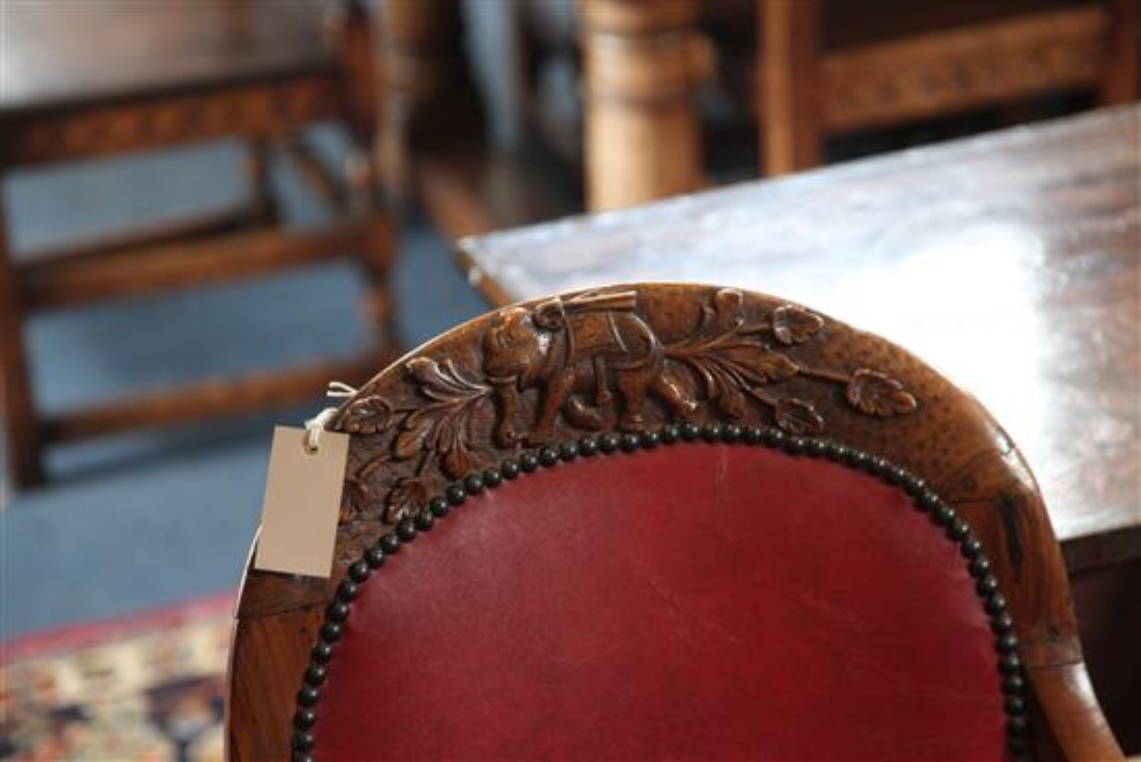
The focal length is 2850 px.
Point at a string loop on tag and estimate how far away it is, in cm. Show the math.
Pixel: (324, 418)
Edges: (305, 451), (343, 383)
Apparent size = sqrt((343 - 305)^2 + (451 - 383)^2) = 78 px
True size ≈ 4.2 cm
Depth = focal length * true size / apparent size = 2850 * 4.2 / 78 = 153.5 cm
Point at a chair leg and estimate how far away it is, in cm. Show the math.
Pixel: (374, 241)
Edges: (359, 146), (393, 345)
Apparent size = sqrt((393 - 359)^2 + (345 - 146)^2) = 202 px
True size ≈ 27.4 cm
Depth = focal length * true size / apparent size = 2850 * 27.4 / 202 = 386.6 cm
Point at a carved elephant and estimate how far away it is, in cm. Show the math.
Pixel: (577, 366)
Edges: (484, 364), (662, 366)
Apparent size = sqrt((662 - 484)^2 + (366 - 364)^2) = 178 px
True size ≈ 9.9 cm
Depth = focal length * true size / apparent size = 2850 * 9.9 / 178 = 158.5 cm
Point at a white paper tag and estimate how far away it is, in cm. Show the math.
Pixel: (301, 503)
Edges: (291, 572), (303, 430)
Apparent size = sqrt((303 - 291)^2 + (572 - 430)^2) = 143 px
True size ≈ 7.6 cm
Depth = focal length * true size / apparent size = 2850 * 7.6 / 143 = 151.5 cm
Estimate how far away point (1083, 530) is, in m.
1.838
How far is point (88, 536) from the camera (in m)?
3.561
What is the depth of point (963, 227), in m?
2.343
